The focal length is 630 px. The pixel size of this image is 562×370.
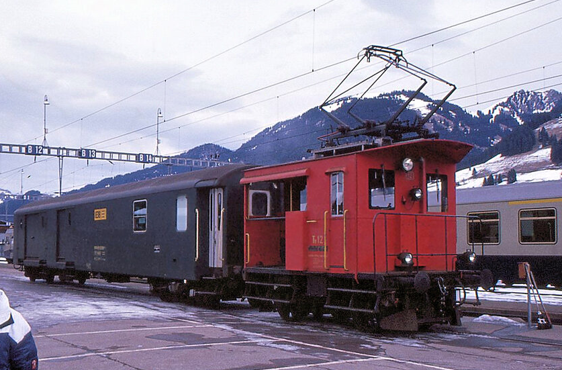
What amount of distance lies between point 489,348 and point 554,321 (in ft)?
14.5

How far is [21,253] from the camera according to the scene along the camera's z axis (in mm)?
28223

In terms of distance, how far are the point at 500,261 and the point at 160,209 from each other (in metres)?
10.5

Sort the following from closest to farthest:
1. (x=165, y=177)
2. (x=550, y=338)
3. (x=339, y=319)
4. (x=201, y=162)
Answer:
(x=550, y=338) → (x=339, y=319) → (x=165, y=177) → (x=201, y=162)

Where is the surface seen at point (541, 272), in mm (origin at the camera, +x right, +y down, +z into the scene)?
(7537, 2527, 18537)

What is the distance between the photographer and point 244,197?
14.8 meters

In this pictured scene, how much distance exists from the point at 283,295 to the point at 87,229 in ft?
35.2

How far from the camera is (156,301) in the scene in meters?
17.9

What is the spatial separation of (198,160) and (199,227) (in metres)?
34.6

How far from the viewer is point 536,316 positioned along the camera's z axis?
1337 cm

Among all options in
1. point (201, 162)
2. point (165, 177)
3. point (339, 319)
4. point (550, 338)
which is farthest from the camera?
point (201, 162)

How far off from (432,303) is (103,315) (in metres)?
6.95

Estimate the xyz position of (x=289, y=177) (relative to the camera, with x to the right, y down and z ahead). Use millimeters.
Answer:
(177, -151, 13051)

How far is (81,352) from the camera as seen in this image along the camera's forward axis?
9.15 meters

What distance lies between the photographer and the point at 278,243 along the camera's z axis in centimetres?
1451

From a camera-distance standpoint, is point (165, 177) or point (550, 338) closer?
point (550, 338)

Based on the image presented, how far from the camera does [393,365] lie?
27.6 ft

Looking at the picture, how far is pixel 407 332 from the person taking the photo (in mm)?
11860

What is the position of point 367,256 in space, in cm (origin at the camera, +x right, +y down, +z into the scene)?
(153, 126, 1128)

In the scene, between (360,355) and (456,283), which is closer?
(360,355)

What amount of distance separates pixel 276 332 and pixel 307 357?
2.76 metres

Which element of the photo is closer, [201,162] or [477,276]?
[477,276]

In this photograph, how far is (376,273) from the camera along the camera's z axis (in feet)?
35.7
